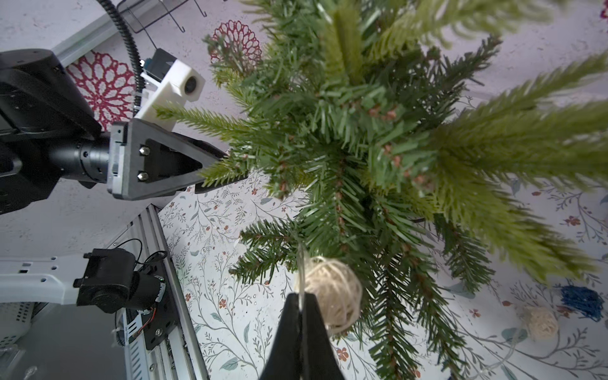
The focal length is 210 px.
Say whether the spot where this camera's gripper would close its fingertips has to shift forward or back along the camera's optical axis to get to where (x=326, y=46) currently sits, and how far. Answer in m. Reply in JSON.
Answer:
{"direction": "back", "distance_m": 0.018}

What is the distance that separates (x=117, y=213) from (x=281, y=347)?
2.643 feet

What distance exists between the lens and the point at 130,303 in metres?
0.409

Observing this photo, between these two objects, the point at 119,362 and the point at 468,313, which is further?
the point at 119,362

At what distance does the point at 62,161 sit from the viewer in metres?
0.215

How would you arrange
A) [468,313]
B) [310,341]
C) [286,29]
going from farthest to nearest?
[468,313] > [286,29] > [310,341]

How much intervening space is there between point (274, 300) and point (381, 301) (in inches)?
10.33

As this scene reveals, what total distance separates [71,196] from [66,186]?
0.030m

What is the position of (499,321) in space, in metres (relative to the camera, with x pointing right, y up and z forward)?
(0.242, -0.154, 0.258)

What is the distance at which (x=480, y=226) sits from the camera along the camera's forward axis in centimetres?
10.0

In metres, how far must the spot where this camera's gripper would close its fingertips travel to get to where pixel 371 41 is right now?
0.119

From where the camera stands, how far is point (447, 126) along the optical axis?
0.131 meters

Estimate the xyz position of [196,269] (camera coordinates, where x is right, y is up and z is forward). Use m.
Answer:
(-0.236, -0.175, 0.476)

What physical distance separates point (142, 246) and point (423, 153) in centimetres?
71.7

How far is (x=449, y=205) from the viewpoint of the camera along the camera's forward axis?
111 millimetres

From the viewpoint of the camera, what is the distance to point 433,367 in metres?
0.257

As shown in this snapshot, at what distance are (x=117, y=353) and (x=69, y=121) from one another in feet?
1.526

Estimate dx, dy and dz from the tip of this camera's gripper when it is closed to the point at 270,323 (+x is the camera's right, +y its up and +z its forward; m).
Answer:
(-0.052, -0.164, 0.261)

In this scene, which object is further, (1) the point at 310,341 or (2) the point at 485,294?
(2) the point at 485,294

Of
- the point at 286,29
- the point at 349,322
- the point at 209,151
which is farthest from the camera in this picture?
the point at 209,151

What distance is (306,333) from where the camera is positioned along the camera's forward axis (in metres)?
0.070

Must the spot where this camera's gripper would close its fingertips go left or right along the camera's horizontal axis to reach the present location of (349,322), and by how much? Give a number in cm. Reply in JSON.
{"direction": "right", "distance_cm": 2.3}

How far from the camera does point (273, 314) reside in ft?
1.185

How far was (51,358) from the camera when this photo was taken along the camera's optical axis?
19.03 inches

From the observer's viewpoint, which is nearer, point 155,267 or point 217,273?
point 217,273

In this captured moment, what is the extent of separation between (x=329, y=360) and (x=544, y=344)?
33.7 centimetres

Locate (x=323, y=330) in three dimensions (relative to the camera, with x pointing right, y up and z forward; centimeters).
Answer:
(0.7, -4.5, 7.1)
